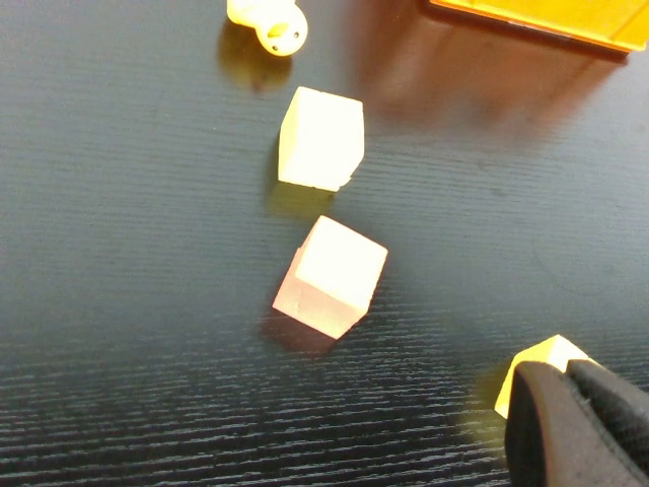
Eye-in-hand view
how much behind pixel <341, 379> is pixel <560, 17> approx. 187 mm
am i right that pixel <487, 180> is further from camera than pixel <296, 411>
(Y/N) Y
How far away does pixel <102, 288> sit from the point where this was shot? approx. 277 mm
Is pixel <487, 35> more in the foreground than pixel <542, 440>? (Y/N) N
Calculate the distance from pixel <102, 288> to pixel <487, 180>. approx. 245 mm
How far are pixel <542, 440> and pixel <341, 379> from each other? approx. 212 mm
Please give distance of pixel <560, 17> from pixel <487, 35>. approx. 65 mm
